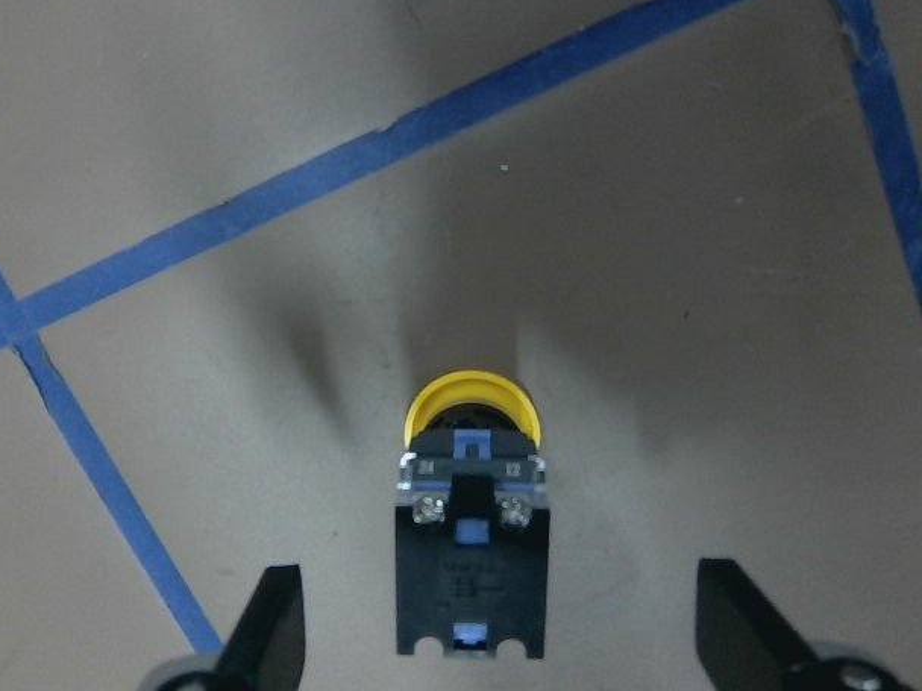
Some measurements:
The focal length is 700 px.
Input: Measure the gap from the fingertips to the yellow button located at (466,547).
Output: The distance from the fingertips to the yellow button located at (466,547) is 18mm.
